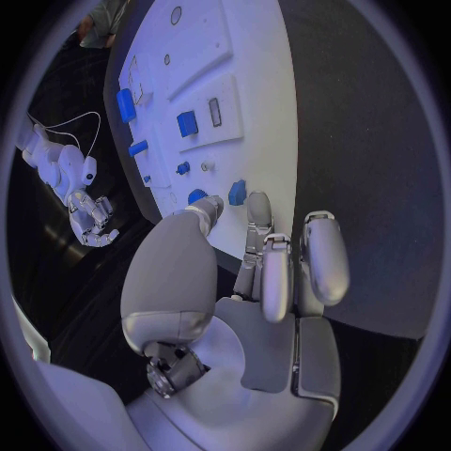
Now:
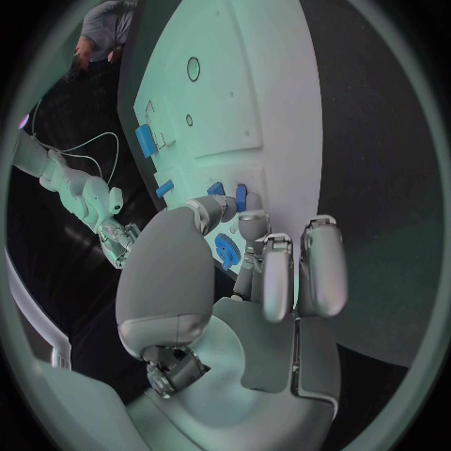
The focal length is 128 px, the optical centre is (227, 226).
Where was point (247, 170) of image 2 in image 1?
[220, 83]
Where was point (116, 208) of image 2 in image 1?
[89, 177]
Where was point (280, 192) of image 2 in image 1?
[256, 98]
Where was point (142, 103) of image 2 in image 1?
[126, 70]
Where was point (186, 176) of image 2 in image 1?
[160, 128]
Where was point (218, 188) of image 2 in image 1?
[189, 114]
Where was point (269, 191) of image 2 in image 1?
[244, 101]
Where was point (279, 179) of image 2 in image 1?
[254, 84]
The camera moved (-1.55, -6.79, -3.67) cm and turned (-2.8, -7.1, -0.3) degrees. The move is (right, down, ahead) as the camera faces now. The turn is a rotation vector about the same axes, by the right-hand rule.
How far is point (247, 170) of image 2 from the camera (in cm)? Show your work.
Match in image 1: (220, 83)
Lens distortion: too large to triangulate
Depth ≈ 12.3 cm
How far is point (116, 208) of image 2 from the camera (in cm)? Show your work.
Match in image 1: (89, 177)
Lens distortion: too large to triangulate
Depth ≈ 25.8 cm
